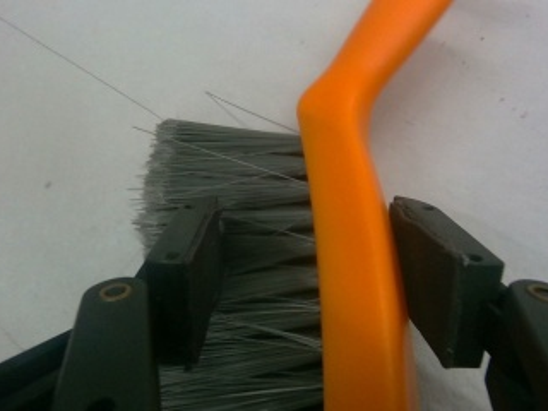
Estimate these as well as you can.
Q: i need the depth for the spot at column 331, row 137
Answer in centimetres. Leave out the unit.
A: 10.1
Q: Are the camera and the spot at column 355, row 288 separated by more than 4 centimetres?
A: yep
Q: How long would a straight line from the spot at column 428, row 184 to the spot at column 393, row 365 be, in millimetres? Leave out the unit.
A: 69
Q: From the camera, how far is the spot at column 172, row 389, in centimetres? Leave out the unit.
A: 9.2
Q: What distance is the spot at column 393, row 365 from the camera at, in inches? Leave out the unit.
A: 3.0
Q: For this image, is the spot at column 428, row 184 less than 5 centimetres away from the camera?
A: nope
